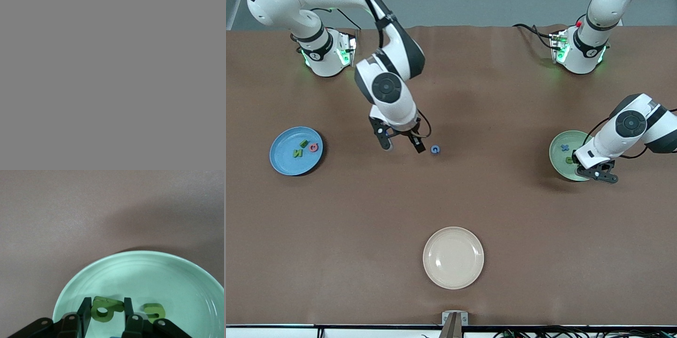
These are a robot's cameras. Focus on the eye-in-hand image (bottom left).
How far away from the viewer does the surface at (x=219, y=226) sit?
155 mm.

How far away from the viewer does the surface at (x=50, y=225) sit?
174 mm.

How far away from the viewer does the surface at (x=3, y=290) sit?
200 mm.

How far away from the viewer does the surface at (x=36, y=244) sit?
181 mm.

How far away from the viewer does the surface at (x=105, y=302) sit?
150 mm.

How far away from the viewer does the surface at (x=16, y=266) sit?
190 mm.

